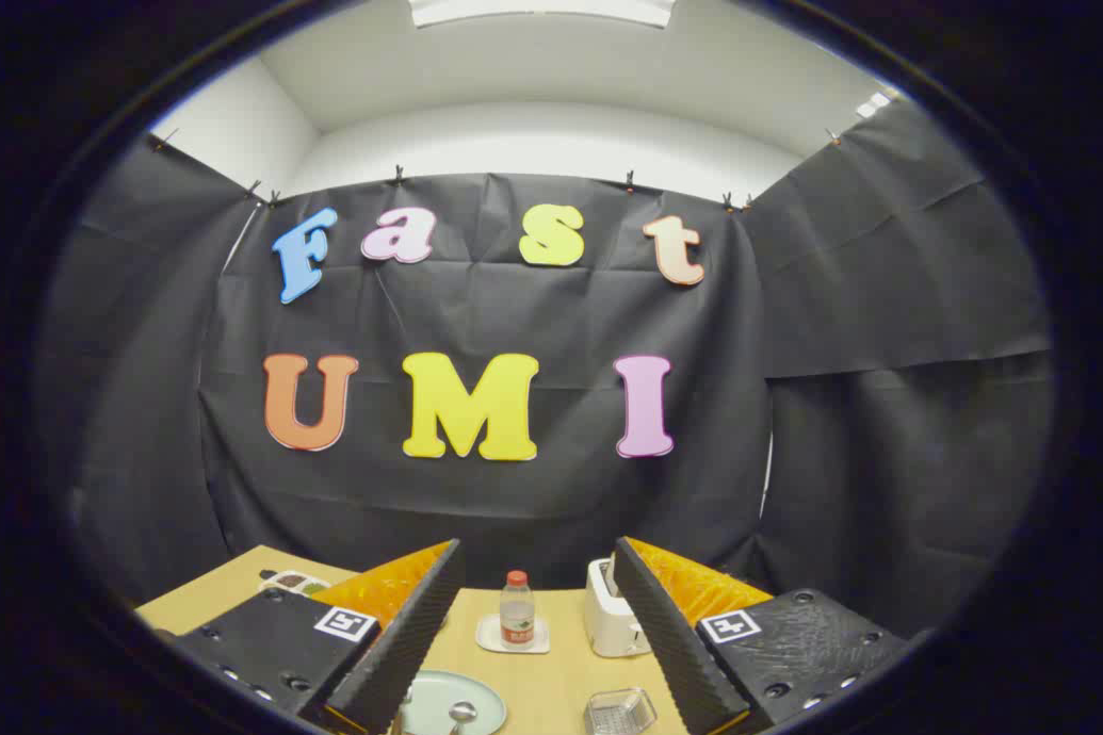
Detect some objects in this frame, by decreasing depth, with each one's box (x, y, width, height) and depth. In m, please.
- orange letter: [643, 215, 61, 70]; 0.902 m
- yellow letter: [519, 203, 65, 63]; 0.883 m
- pink letter: [614, 356, 60, 102]; 0.853 m
- yellow letter: [402, 353, 137, 108]; 0.841 m
- pink letter: [360, 208, 77, 55]; 0.841 m
- blue letter: [272, 208, 66, 97]; 0.815 m
- orange letter: [264, 354, 95, 97]; 0.781 m
- white tray: [475, 614, 76, 40]; 0.513 m
- plastic bottle: [500, 570, 35, 79]; 0.429 m
- white toaster: [584, 558, 67, 99]; 0.393 m

